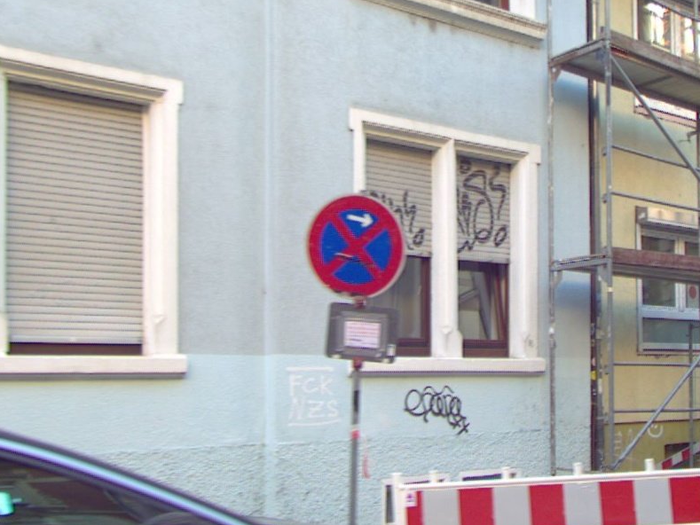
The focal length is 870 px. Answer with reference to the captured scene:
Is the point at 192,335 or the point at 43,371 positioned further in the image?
the point at 192,335

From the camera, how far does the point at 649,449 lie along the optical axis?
33.0 ft

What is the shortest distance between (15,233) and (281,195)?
6.90 ft

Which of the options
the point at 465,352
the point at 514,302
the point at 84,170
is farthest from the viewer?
the point at 514,302

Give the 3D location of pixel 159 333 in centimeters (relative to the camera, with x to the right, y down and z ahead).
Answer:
(-149, 54, 683)

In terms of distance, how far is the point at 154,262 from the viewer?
6.92 metres

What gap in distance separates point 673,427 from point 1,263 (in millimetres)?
7795

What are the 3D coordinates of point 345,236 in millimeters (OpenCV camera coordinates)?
(-26, -139, 5079)

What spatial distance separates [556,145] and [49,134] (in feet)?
16.9

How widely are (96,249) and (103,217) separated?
0.82ft

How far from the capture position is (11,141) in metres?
6.49

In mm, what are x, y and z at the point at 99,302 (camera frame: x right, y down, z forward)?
(-1929, 307, 6786)

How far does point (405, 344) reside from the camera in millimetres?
8243

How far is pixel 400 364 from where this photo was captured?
785 cm

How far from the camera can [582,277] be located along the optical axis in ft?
30.6

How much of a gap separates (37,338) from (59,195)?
104 cm

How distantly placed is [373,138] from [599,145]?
217cm

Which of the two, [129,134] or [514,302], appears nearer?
[129,134]

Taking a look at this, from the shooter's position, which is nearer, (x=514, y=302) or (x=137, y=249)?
(x=137, y=249)

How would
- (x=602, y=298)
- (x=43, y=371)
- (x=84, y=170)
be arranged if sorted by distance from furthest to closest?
(x=602, y=298)
(x=84, y=170)
(x=43, y=371)

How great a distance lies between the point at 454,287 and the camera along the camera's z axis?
30.6 feet

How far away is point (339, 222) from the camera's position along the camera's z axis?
16.7 feet

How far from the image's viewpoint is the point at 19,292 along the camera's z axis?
21.2ft
